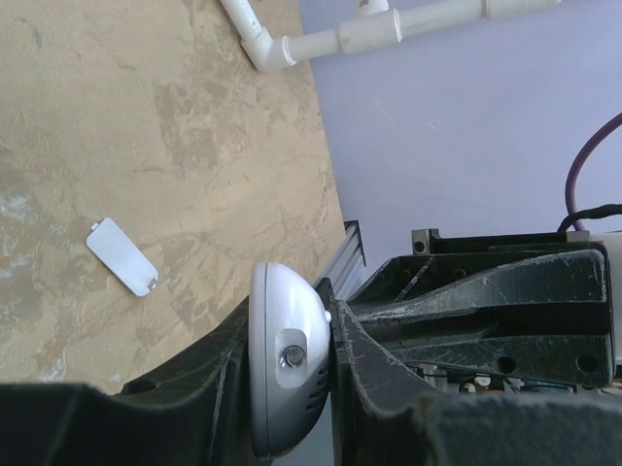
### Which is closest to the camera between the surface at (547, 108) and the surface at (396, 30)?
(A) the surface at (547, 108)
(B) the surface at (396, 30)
B

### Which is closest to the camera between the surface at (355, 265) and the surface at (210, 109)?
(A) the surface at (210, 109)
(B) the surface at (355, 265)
A

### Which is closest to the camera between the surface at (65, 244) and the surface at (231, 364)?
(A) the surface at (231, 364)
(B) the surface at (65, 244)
A

